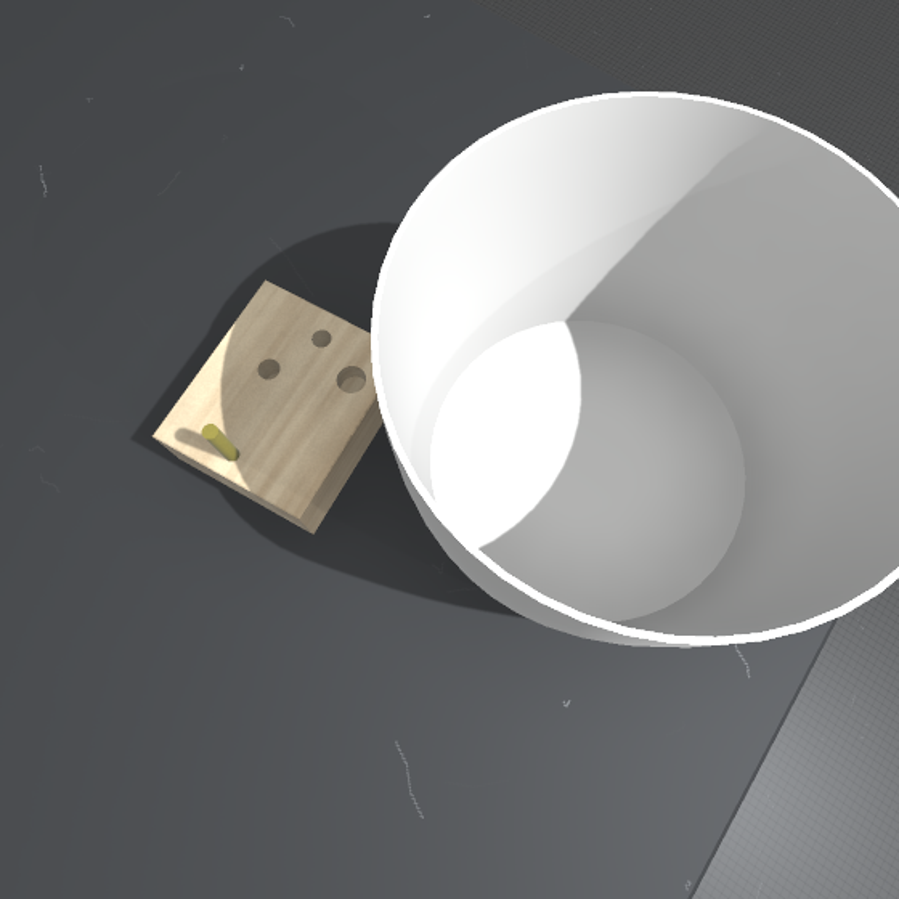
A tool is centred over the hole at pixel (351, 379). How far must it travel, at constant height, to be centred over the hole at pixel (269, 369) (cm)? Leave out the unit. 3.0
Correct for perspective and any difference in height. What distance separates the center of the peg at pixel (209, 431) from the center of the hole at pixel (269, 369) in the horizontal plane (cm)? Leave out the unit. 3.4
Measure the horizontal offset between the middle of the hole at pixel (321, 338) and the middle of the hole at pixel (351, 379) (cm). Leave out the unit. 2.0
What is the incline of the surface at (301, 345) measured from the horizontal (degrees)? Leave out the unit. 0
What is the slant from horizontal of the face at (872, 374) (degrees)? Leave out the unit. 86
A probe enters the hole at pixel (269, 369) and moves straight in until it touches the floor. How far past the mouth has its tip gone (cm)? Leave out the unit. 1.3
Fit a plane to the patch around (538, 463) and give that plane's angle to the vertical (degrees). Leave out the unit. 90
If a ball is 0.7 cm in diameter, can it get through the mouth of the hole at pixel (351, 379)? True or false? True.
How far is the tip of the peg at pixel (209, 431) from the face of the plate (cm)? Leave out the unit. 2.4
